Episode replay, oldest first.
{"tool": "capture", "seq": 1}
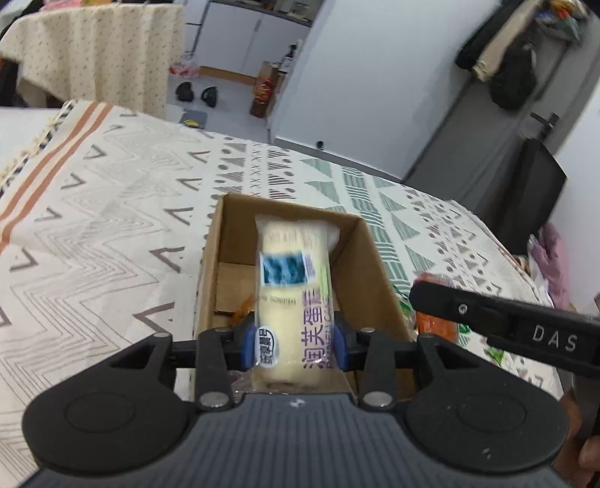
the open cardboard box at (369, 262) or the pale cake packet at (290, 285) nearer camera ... the pale cake packet
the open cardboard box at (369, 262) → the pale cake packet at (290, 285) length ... 151 millimeters
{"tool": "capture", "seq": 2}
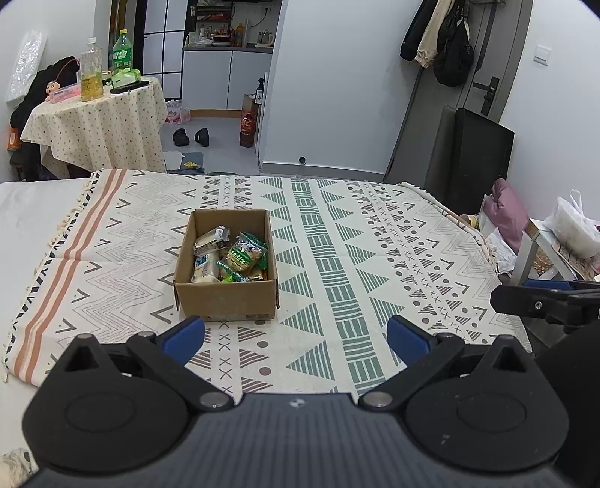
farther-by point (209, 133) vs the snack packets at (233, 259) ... 1756 millimeters
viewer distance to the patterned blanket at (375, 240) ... 701 millimeters
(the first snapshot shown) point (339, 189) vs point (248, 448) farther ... point (339, 189)
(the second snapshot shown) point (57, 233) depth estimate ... 531 millimeters
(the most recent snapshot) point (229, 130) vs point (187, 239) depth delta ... 1869 millimeters
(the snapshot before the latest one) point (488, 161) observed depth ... 1134 millimeters
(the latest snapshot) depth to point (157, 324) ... 425 millimeters
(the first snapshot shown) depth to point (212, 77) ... 2129 millimeters
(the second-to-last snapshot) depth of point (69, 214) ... 283 millimeters
